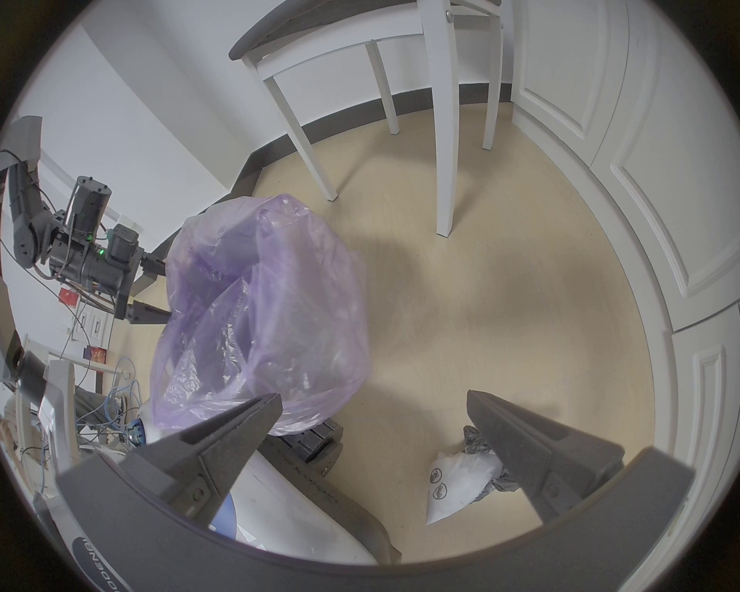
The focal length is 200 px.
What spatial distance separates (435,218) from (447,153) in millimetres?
204

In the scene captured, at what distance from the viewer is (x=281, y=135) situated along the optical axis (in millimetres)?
664

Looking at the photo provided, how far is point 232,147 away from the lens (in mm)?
587

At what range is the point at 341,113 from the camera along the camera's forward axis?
0.614m

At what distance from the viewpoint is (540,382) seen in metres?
0.254

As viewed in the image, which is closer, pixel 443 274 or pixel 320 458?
pixel 320 458

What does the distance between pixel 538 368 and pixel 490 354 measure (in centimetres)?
9.4

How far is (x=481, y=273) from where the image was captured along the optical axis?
1.147ft

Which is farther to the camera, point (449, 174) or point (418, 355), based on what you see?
point (418, 355)

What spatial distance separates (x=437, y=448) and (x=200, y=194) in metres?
1.035

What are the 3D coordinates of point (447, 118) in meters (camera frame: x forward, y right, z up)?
(0.176, 0.091, 0.208)

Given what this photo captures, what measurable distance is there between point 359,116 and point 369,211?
0.526m

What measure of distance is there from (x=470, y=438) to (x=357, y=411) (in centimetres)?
19.1

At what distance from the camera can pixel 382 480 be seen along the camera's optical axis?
0.265 metres

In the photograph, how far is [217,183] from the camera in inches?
21.68

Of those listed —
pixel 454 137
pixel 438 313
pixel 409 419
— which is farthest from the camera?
pixel 438 313

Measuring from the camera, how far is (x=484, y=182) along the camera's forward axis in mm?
422

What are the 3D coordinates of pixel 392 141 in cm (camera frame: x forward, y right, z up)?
(57.7, 7.8, 53.0)

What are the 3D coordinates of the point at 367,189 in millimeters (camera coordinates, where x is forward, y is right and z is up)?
(518, -4, 300)

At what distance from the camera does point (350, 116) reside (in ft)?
2.054

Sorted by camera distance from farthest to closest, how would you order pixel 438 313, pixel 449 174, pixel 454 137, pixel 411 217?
pixel 411 217 > pixel 438 313 > pixel 449 174 > pixel 454 137

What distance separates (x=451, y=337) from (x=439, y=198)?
0.242 meters

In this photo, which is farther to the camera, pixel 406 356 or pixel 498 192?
pixel 498 192
